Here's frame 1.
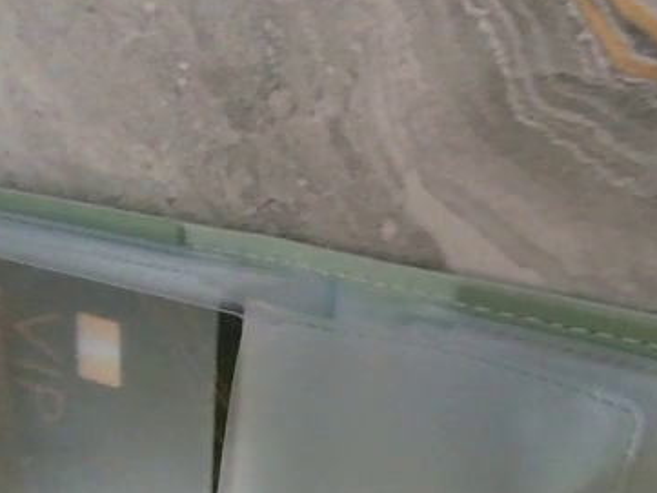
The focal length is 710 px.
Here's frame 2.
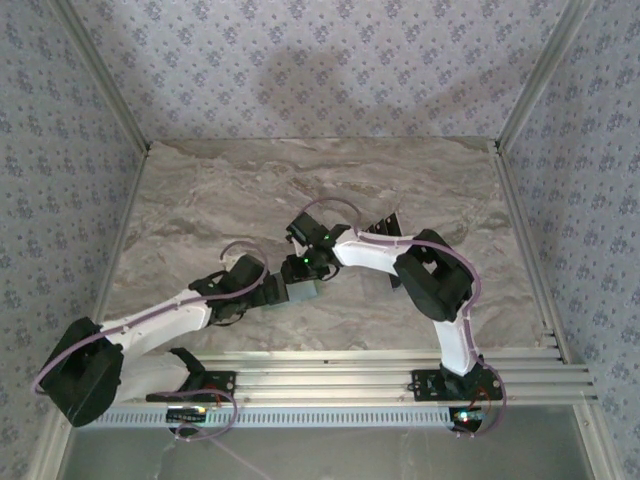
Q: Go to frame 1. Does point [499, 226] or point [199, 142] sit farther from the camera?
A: Point [199, 142].
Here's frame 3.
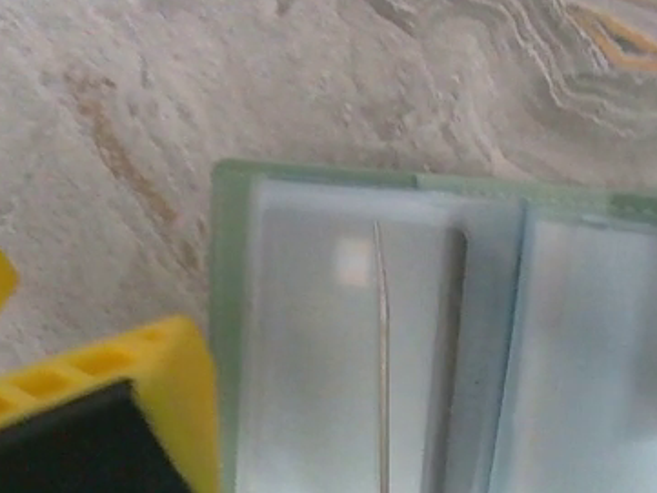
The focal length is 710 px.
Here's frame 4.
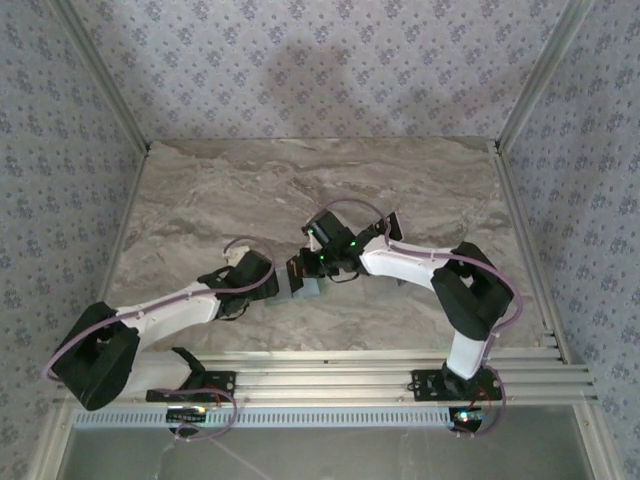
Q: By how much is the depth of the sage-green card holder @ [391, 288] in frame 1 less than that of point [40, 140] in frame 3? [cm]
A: 15.8 centimetres.
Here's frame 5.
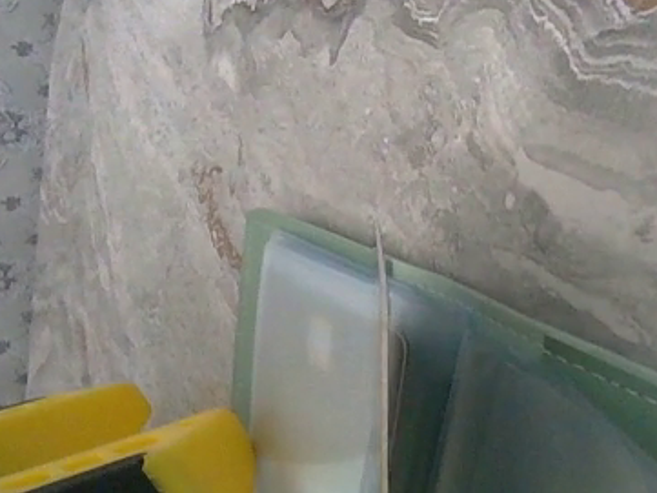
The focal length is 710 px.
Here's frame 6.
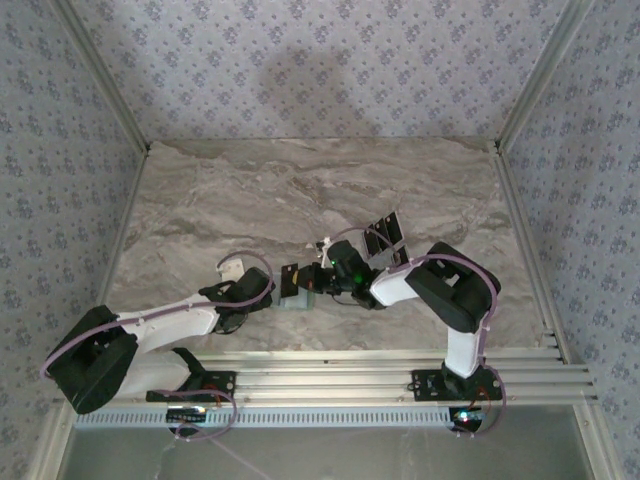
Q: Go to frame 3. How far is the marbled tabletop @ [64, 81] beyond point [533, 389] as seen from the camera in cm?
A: 10.5 centimetres.
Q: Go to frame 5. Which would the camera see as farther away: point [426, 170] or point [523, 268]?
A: Point [426, 170].
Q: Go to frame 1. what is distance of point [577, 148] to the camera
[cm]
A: 8.5 centimetres.
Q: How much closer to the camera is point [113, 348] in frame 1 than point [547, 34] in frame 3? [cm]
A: 2.9 centimetres.
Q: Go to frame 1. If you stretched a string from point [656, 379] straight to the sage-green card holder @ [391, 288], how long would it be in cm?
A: 3.6 centimetres.
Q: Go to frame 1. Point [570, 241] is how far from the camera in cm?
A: 8.7 centimetres.
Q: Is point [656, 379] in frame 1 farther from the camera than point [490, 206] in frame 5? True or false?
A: False.
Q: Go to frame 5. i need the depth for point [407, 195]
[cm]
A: 14.7 centimetres.
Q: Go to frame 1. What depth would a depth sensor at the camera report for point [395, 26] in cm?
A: 9.5 centimetres.
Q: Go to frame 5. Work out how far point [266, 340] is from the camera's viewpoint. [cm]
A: 17.6 centimetres.
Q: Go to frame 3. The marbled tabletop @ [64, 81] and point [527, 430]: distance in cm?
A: 18.9 centimetres.
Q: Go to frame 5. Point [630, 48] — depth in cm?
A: 10.2 centimetres.
